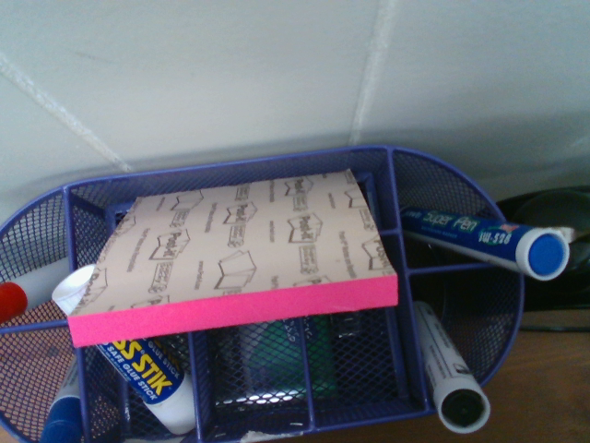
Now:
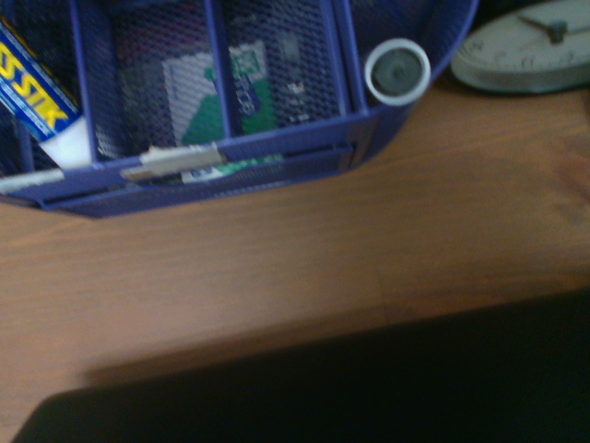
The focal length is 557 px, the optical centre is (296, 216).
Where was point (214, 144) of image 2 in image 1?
[301, 432]
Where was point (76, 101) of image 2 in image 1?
[178, 366]
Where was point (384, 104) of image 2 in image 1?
[449, 420]
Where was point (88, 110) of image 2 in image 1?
[193, 387]
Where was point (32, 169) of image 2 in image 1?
[129, 413]
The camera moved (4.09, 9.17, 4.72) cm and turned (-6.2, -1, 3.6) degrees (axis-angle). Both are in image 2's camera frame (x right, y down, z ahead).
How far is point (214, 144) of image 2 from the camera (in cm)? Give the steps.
Same point in image 1: (301, 432)
Lens distortion: small
With the camera's turn undone = (301, 432) rotated by (6.2, 1, -3.6) degrees = (322, 364)
Parallax in y = 364 − 144 = 220 px
Pixels from centre = 364 − 216 = 148 px
Depth = (focal length × move down − pixels from centre × move ahead) ÷ parallax = (557 × 9.17 − 148 × 4.72) ÷ 220 = (5107.69 − 698.56) ÷ 220 = 4409.13 ÷ 220 = 20.0 cm
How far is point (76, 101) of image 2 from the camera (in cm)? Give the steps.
Same point in image 1: (178, 366)
Lens distortion: small
With the camera's turn undone = (178, 366) rotated by (6.2, 1, -3.6) degrees = (198, 309)
Parallax in y = 309 − 101 = 208 px
Pixels from centre = 309 − 216 = 93 px
Depth = (focal length × move down − pixels from centre × move ahead) ÷ parallax = (557 × 9.17 − 93 × 4.72) ÷ 208 = (5107.69 − 438.96) ÷ 208 = 4668.73 ÷ 208 = 22.4 cm
